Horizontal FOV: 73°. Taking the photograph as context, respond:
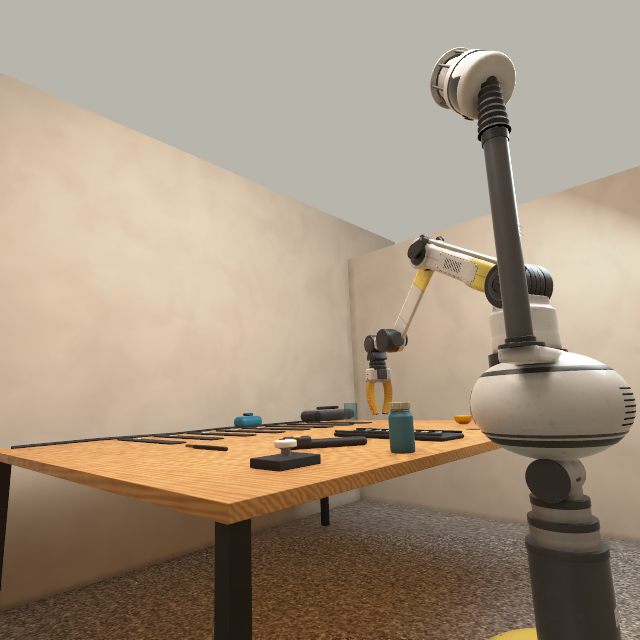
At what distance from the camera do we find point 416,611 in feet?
5.78

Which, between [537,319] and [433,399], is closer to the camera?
[537,319]

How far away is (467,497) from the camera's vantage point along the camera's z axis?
10.269 feet

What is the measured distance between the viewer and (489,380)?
980 mm

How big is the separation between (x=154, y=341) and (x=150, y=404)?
37.6cm

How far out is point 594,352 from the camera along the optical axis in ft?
8.82

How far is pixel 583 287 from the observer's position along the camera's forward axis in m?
2.77

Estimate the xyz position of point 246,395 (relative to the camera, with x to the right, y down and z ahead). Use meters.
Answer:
(-0.522, 0.536, 3.050)

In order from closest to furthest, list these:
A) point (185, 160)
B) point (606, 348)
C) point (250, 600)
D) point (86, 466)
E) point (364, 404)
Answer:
1. point (250, 600)
2. point (86, 466)
3. point (606, 348)
4. point (185, 160)
5. point (364, 404)

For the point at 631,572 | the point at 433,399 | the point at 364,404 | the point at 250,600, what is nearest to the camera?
the point at 250,600

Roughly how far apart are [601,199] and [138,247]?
2.93 metres

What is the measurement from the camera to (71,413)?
2225mm

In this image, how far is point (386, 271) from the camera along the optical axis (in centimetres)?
384.2

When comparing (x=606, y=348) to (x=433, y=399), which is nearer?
(x=606, y=348)

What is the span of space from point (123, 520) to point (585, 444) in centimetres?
232.3

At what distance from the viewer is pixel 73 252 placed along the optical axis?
7.720 ft

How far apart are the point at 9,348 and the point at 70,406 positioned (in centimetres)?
40.2

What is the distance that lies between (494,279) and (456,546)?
2050 millimetres

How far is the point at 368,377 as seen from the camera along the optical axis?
1614 millimetres

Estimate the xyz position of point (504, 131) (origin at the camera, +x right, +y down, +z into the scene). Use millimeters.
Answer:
(405, -413, 943)

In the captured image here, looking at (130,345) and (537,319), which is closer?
(537,319)

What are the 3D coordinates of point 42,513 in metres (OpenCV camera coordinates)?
(-1.335, 0.931, 2.068)

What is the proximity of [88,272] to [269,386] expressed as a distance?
1445mm
